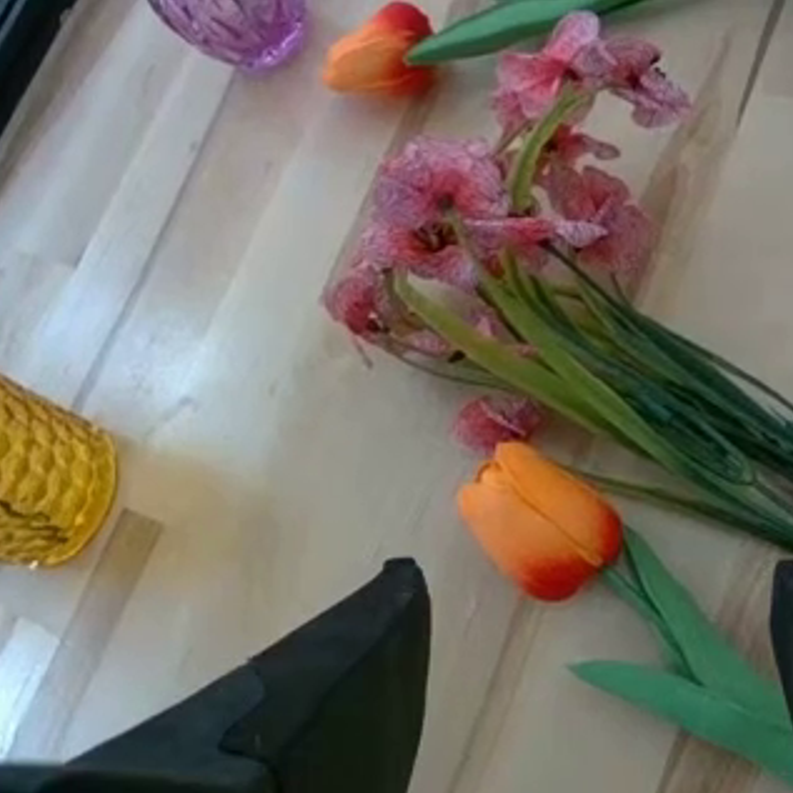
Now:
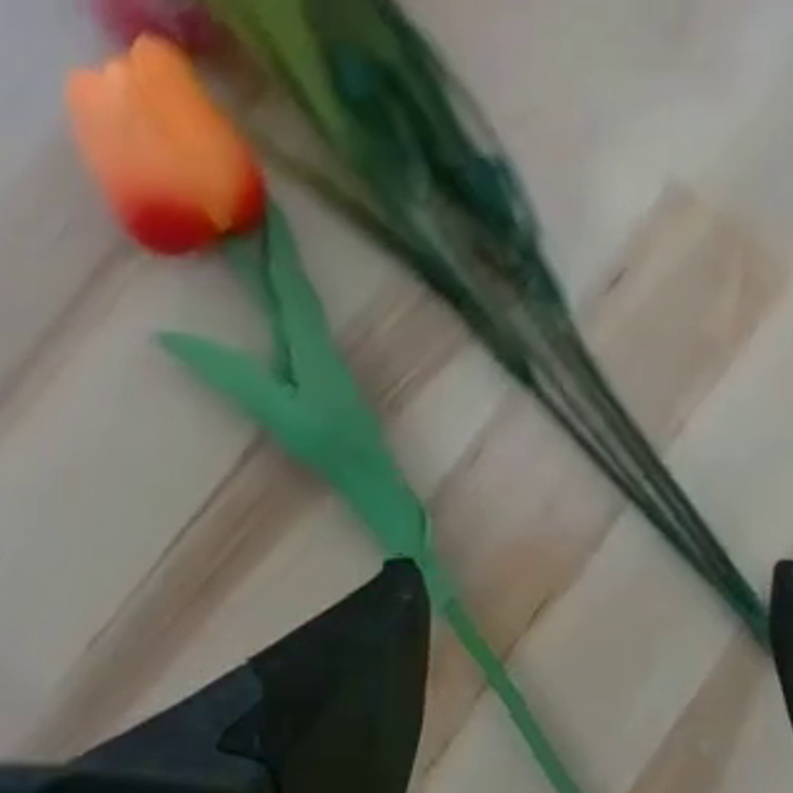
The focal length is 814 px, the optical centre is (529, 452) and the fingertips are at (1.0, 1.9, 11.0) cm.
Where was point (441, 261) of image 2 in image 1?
[784, 524]
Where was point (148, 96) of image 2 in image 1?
[516, 487]
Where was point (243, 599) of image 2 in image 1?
out of view
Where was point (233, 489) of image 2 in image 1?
[674, 787]
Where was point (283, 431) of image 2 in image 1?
[700, 725]
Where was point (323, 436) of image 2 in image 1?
[736, 720]
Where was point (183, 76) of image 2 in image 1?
[535, 461]
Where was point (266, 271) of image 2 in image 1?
[640, 585]
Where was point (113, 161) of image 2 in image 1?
[506, 545]
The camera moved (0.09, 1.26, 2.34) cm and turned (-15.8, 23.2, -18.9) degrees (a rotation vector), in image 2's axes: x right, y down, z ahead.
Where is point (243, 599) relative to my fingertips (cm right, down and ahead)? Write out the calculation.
Match in image 1: out of view, so can't triangulate
Depth ~ 20.0 cm
Right of the camera = (x - centre x) * depth / focal length = (243 - 529) * 20.0 / 814 = -7.0 cm
Down from the camera = (y - centre y) * depth / focal length = (599 - 452) * 20.0 / 814 = 3.6 cm
From the fingertips = (right, down, depth) - fingertips = (-7.0, 3.6, 20.0) - (1.0, 1.9, 11.0) = (-8.0, 1.7, 9.0) cm
Would the fingertips close on that exact spot? no
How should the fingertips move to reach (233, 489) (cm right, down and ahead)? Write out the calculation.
Match in image 1: (674, 787)
Lens distortion: small, but the point shifts too little to triangulate reliably
Depth ~ 20.1 cm
Right of the camera = (x - centre x) * depth / focal length = (233 - 529) * 20.1 / 814 = -7.3 cm
Down from the camera = (y - centre y) * depth / focal length = (489 - 452) * 20.1 / 814 = 0.9 cm
From the fingertips = (right, down, depth) - fingertips = (-7.3, 0.9, 20.1) - (1.0, 1.9, 11.0) = (-8.3, -1.0, 9.1) cm
Would the fingertips close on that exact spot? no
